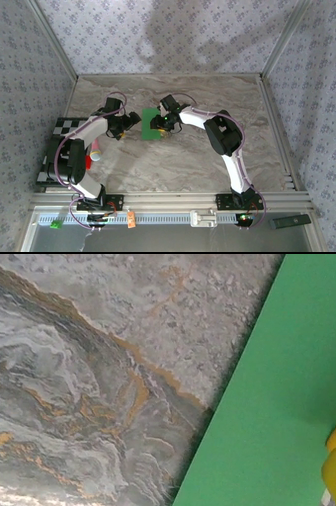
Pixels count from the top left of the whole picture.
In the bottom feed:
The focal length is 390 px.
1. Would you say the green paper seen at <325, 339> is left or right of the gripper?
Right
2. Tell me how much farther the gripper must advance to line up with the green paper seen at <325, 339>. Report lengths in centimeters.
10.1 centimeters
